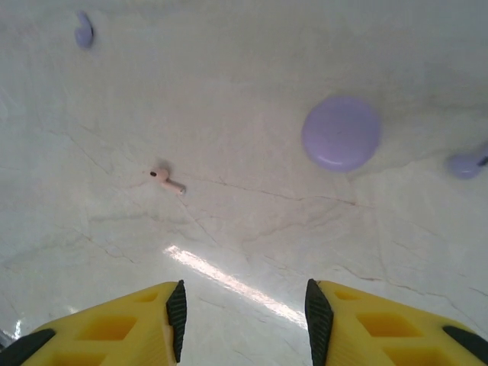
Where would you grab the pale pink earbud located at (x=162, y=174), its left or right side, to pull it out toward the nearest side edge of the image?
Left.

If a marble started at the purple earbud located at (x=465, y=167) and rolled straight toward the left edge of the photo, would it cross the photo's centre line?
Yes.

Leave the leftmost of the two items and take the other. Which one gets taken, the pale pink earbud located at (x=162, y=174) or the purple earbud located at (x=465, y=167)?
The purple earbud.

